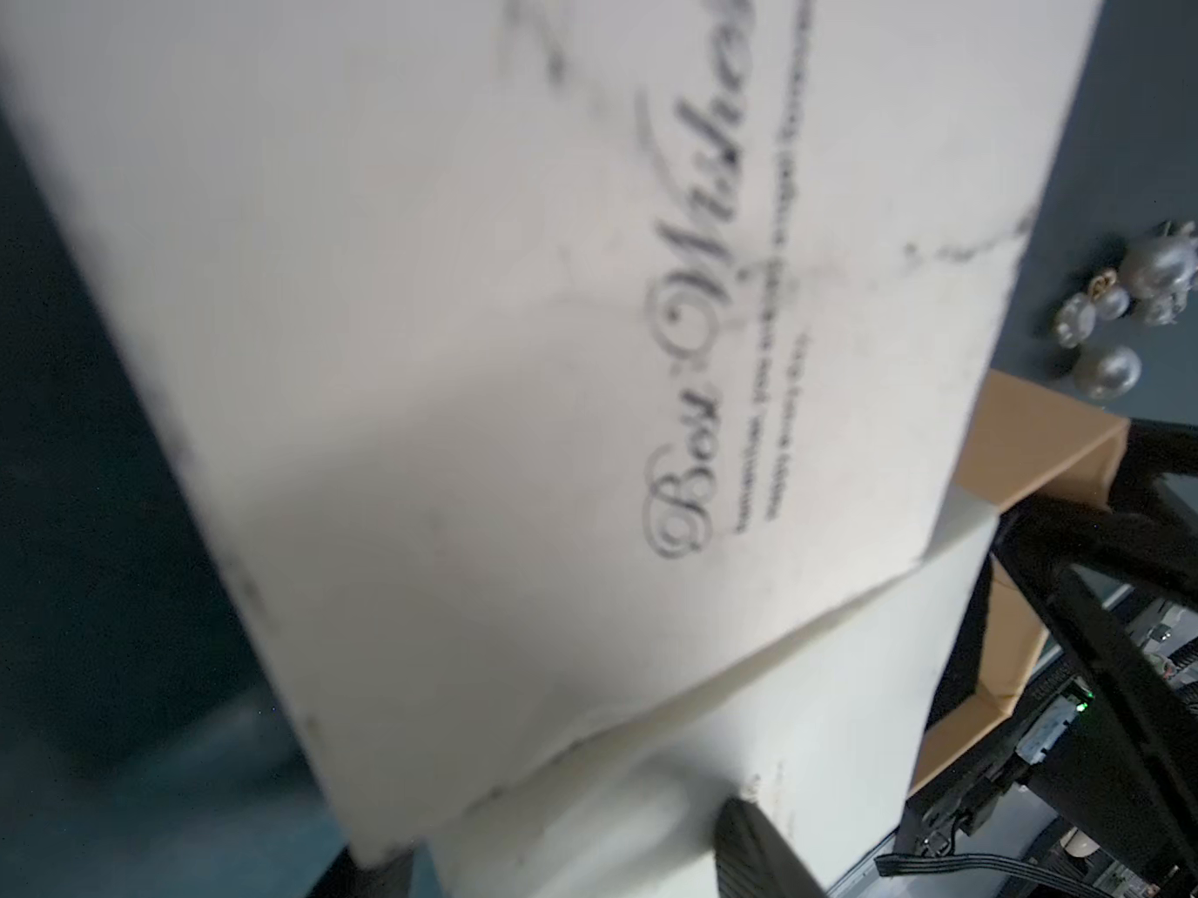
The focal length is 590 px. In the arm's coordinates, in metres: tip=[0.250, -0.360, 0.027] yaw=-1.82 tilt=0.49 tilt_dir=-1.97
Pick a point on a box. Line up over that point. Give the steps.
Box: at (1057, 465)
Going straight down, the gripper lands at: (570, 840)
Error right in the image ≈ 0.131 m
Error up in the image ≈ 0.030 m
Image right, in the arm's axes = (cos(yaw), sin(yaw)) = (cos(-1.82), sin(-1.82)) = (-0.247, -0.969)
Image up, in the arm's axes = (-sin(yaw), cos(yaw)) = (0.969, -0.247)
Move = error right · image right + error up · image up = 0.131 · (-0.247, -0.969) + 0.030 · (0.969, -0.247) = (-0.003, -0.134) m
Target = tip + move = (0.250, -0.360) + (-0.003, -0.134) = (0.247, -0.494) m
Length of the move = √((-0.003)² + (-0.134)²) = 0.134 m
Lined up before the move (within 0.02 m)? 0.134 ≥ 0.02, so no
